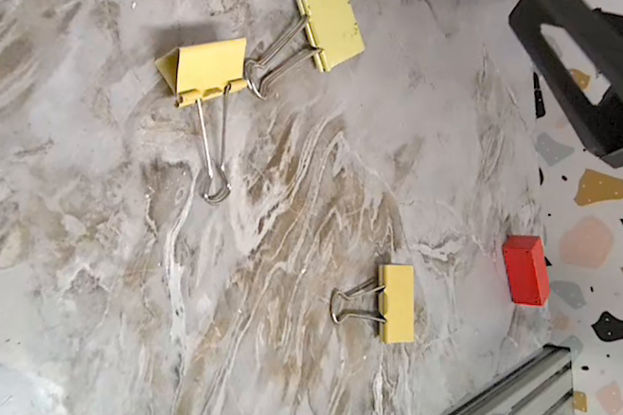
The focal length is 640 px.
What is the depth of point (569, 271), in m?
0.777
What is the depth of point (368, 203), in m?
0.458
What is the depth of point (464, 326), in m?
0.561
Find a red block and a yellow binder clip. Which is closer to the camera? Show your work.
Red block: pixel (525, 259), depth ~ 62.9 cm
Yellow binder clip: pixel (203, 69), depth ~ 32.3 cm
Compare the depths: 32.3 < 62.9
Closer: yellow binder clip
